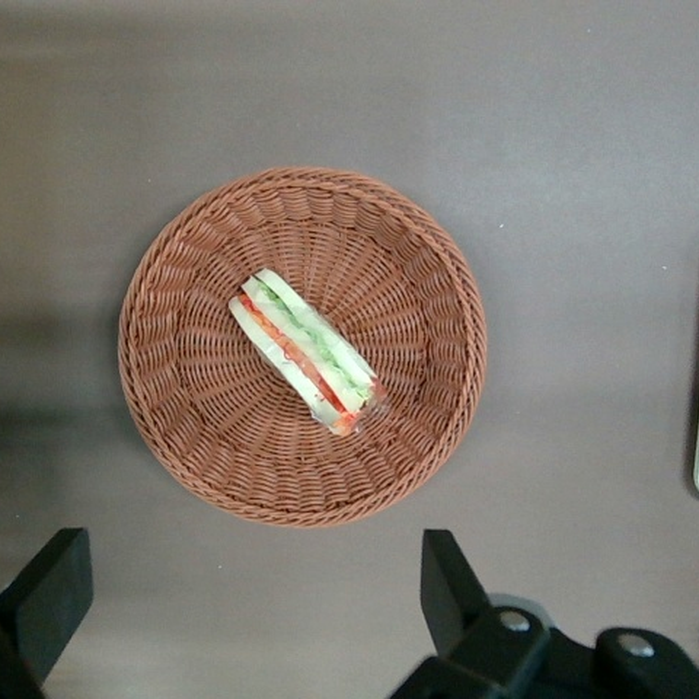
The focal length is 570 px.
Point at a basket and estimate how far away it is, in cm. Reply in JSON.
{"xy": [182, 436], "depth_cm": 48.1}
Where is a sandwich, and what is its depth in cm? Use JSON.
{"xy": [305, 353], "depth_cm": 41.0}
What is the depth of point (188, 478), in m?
0.466
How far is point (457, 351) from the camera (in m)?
0.457
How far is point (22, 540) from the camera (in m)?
0.541
